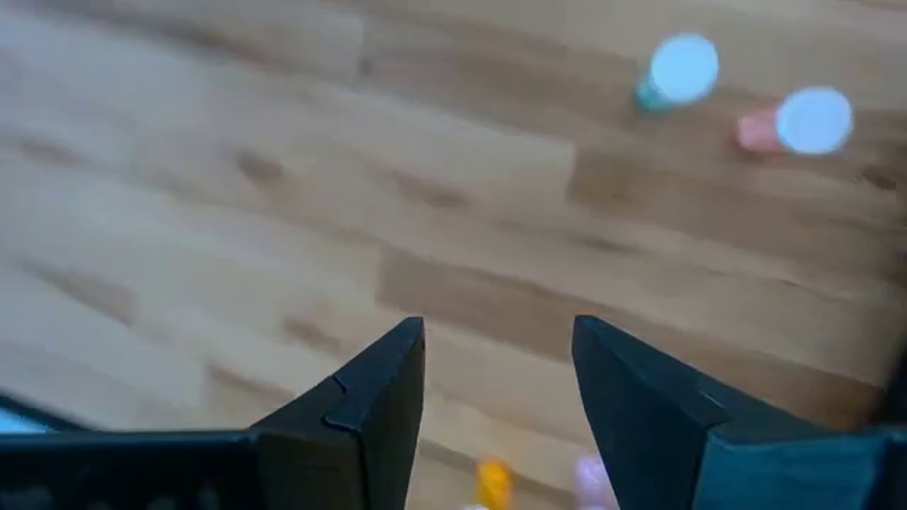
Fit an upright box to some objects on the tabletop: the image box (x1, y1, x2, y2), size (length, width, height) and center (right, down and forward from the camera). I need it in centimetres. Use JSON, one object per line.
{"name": "pink bottle with white cap", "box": [736, 86, 853, 156], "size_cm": [2.8, 2.6, 6.2], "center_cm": [15.9, -6.1, 21.8]}
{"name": "teal bottle with white cap", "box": [635, 33, 720, 112], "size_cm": [2.8, 2.8, 6.3], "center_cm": [10.7, -8.6, 22.5]}

